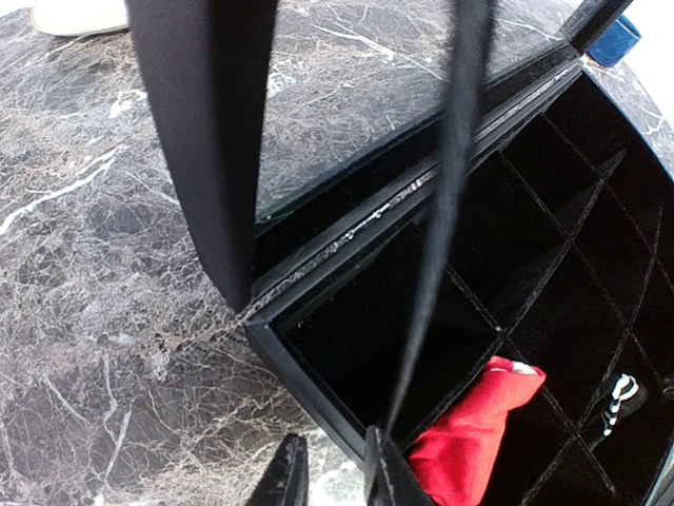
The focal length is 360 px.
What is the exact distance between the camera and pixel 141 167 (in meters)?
0.21

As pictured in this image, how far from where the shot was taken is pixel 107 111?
0.730 ft

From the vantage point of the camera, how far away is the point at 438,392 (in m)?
0.16

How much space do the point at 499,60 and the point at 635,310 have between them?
295 mm

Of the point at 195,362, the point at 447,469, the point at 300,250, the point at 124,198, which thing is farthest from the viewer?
the point at 124,198

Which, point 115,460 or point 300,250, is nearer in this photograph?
point 300,250

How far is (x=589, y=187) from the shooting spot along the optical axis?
21.8 cm

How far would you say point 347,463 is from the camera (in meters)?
0.18

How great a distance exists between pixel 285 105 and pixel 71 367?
22.7cm

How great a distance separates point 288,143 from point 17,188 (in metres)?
0.20

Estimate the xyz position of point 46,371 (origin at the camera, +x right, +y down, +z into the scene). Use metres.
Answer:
(-0.164, 0.068, 0.159)

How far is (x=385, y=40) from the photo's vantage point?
302mm

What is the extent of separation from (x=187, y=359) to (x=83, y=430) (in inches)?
3.09

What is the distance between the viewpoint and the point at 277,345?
0.12 metres

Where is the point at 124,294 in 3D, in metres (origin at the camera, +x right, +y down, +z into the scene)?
(-0.117, 0.023, 0.185)

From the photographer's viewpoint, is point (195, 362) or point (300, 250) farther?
point (195, 362)

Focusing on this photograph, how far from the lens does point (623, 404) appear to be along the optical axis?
15.2 cm

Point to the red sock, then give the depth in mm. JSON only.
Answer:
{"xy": [474, 423], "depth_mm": 144}
